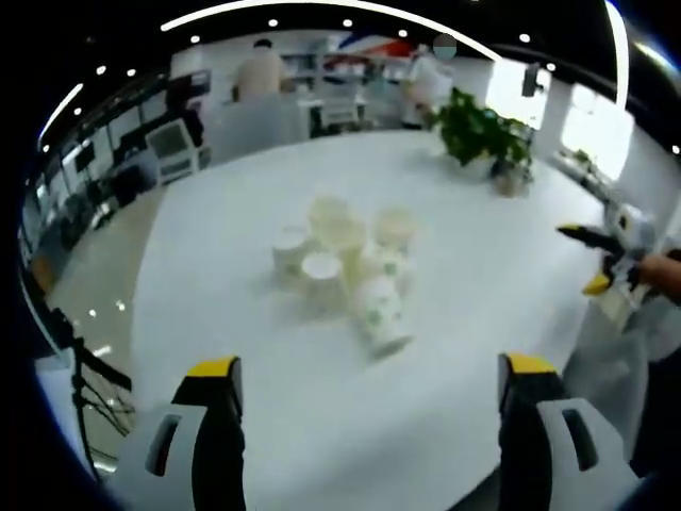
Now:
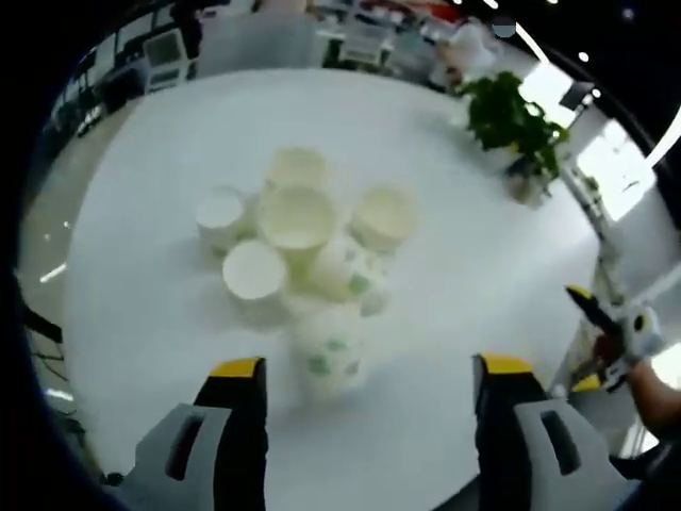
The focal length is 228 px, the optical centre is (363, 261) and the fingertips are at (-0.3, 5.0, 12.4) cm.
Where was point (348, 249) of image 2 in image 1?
[377, 249]
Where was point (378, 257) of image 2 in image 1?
[397, 252]
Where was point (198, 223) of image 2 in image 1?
[274, 248]
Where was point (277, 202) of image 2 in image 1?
[325, 228]
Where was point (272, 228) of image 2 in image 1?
[327, 243]
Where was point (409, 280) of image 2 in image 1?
[426, 270]
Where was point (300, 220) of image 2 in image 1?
[342, 237]
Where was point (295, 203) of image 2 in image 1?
[337, 227]
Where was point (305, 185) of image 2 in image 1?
[338, 218]
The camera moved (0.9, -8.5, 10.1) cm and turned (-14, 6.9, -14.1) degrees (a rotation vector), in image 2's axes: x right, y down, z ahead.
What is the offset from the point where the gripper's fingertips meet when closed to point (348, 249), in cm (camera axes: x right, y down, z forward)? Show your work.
Match in image 1: (377, 249)
Lens distortion: small
With the camera's turn undone = (377, 249) rotated by (14, -6.9, 14.1) degrees = (359, 192)
Disparity in y = 192 − 249 = -57 px
Pixels from centre = 192 − 261 = -69 px
Depth = (focal length × move down − pixels from centre × move ahead) ÷ disparity = (228 × (-8.5) − (-69) × 10.1) ÷ (-57) = (-1938 − (-696.9)) ÷ (-57) = -1241.1 ÷ (-57) = 21.8 cm
Right of the camera = (x − centre x) × depth ÷ focal length = (348 − 363) × 21.8 ÷ 228 = -1.4 cm
Down from the camera = (y − centre y) × depth ÷ focal length = (249 − 261) × 21.8 ÷ 228 = -1.1 cm
Offset = (right, down, depth) − fingertips = (-1.4, -1.1, 21.8) − (-0.3, 5.0, 12.4) = (-1.1, -6.1, 9.4) cm
Between the fingers? no
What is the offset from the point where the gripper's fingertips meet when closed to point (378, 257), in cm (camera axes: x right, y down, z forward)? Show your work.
Match in image 1: (397, 252)
Lens distortion: small
With the camera's turn undone = (397, 252) rotated by (14, -6.9, 14.1) degrees = (378, 201)
Disparity in y = 201 − 257 = -56 px
Pixels from centre = 201 − 261 = -60 px
Depth = (focal length × move down − pixels from centre × move ahead) ÷ disparity = (228 × (-8.5) − (-60) × 10.1) ÷ (-56) = (-1938 − (-606)) ÷ (-56) = -1332 ÷ (-56) = 23.8 cm
Right of the camera = (x − centre x) × depth ÷ focal length = (378 − 363) × 23.8 ÷ 228 = 1.6 cm
Down from the camera = (y − centre y) × depth ÷ focal length = (257 − 261) × 23.8 ÷ 228 = -0.4 cm
Offset = (right, down, depth) − fingertips = (1.6, -0.4, 23.8) − (-0.3, 5.0, 12.4) = (1.9, -5.4, 11.4) cm
Between the fingers? no
